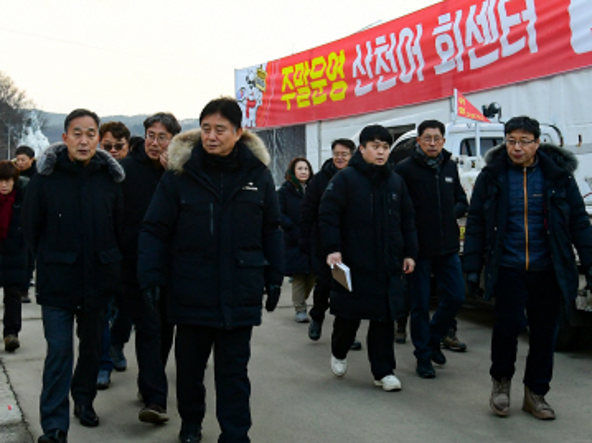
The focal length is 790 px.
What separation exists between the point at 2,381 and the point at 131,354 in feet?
4.25

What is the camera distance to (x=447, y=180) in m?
6.76

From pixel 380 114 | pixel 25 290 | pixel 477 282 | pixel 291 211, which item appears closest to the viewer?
pixel 477 282

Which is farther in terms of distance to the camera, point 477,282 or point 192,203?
point 477,282

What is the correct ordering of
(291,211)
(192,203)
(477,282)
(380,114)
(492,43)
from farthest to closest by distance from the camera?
(380,114)
(492,43)
(291,211)
(477,282)
(192,203)

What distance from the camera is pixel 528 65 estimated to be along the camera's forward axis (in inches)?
503

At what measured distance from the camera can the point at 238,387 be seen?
422 centimetres

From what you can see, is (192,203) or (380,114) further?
(380,114)

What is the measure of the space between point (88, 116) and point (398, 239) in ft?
8.25

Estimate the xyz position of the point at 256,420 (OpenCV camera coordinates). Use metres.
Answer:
(-0.26, 1.29, 5.15)

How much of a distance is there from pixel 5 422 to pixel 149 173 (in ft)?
6.08

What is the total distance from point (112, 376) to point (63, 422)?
2.01 metres

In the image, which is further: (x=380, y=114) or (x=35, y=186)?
(x=380, y=114)

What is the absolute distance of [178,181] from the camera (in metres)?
4.30

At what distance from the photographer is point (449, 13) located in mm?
15065

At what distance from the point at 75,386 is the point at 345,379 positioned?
2.21 meters

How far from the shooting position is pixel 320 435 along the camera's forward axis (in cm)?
483

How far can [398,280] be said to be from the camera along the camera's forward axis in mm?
5941

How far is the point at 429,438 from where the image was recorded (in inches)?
187

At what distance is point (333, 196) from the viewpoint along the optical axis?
5967mm

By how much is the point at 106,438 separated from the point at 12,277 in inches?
121

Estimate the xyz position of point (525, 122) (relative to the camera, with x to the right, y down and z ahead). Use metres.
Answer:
(1.51, -0.65, 5.12)

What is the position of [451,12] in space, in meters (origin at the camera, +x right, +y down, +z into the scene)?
(3.00, -4.05, 15.02)
